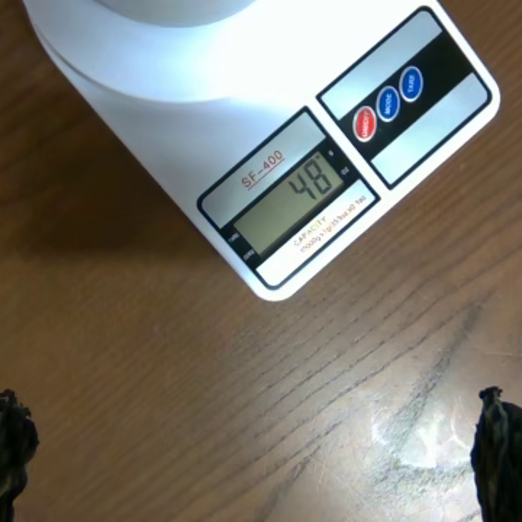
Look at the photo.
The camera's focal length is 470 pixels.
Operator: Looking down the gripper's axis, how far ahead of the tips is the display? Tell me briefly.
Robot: 14.1 cm or so.
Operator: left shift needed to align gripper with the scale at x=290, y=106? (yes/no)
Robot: No
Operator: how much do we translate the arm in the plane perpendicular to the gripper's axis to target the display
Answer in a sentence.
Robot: Move 2.6 cm right and 0.9 cm up to align with the display.
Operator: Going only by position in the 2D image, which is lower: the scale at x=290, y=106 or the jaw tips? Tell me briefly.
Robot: In the 2D image, the jaw tips appear lower than the scale at x=290, y=106.
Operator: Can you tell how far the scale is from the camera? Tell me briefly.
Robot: 21.3 cm.
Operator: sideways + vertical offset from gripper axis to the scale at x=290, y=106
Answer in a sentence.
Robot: To center the scale at x=290, y=106 on the tool axis, the gripper moves 1.5 cm right and 4.1 cm up.
